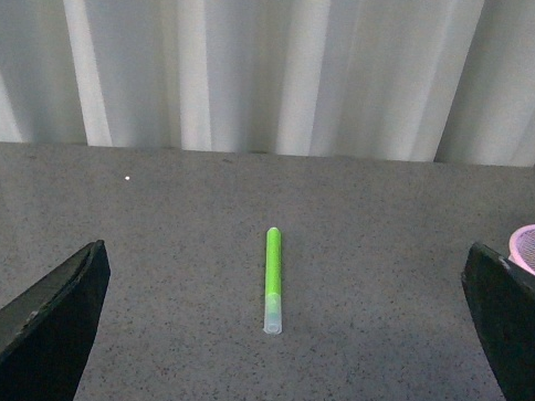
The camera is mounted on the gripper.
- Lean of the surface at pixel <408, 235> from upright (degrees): 90
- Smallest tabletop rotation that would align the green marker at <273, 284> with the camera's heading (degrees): 2
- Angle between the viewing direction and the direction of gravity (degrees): 55
